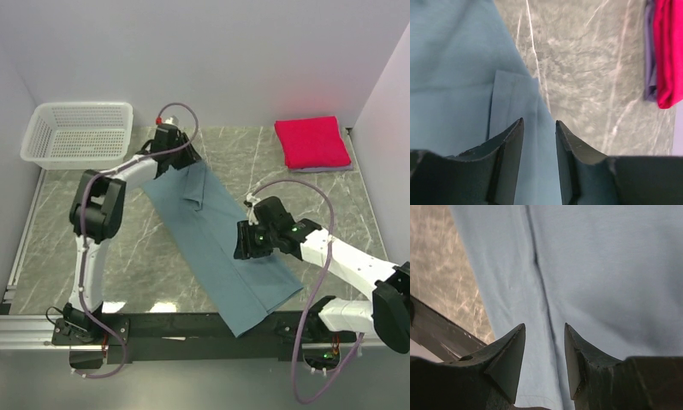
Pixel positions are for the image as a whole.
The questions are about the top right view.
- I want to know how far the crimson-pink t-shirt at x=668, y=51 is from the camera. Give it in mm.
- Roughly 313 millimetres.
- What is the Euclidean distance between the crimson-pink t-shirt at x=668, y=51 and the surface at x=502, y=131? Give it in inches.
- Roughly 13.2 inches.
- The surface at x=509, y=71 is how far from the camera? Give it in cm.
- Roughly 17.6 centimetres.
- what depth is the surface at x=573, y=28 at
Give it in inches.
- Roughly 8.9 inches.
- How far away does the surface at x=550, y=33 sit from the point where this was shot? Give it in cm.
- Roughly 20.4 centimetres.
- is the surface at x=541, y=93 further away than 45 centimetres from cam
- No.
